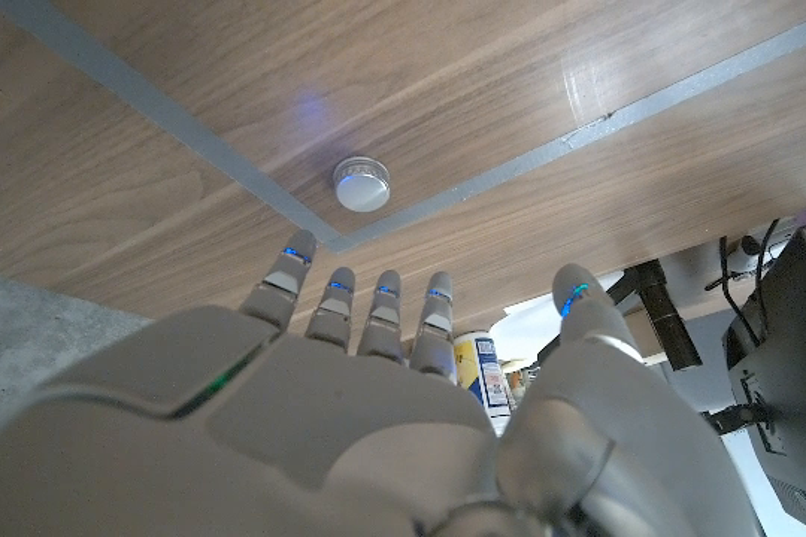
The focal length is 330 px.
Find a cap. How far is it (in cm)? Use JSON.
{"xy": [361, 185], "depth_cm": 22.5}
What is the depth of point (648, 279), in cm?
46.3
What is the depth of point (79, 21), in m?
0.142
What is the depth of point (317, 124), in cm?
19.9
